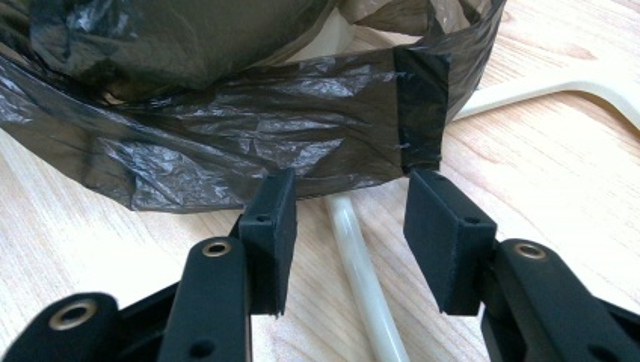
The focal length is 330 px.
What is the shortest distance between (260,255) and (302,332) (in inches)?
2.96

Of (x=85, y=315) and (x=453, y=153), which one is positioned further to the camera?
(x=453, y=153)

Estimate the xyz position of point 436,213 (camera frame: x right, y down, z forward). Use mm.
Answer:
(29, 8, 81)

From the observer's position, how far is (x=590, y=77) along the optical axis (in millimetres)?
166

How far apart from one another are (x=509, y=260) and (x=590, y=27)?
20.9 cm

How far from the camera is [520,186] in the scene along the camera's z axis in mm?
153

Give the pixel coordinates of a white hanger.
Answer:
(363, 272)

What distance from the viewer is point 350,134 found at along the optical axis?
0.115m

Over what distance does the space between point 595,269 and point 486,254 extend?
0.102 m

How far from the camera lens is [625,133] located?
6.37 inches

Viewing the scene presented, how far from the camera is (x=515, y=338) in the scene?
0.062 metres

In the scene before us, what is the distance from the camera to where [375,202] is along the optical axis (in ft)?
0.504

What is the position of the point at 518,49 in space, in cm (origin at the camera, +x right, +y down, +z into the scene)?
(11.6, -7.7, 19.0)

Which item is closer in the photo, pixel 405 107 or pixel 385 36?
pixel 405 107

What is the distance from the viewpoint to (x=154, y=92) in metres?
0.100

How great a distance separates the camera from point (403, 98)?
0.347 ft

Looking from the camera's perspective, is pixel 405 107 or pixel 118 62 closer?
pixel 118 62
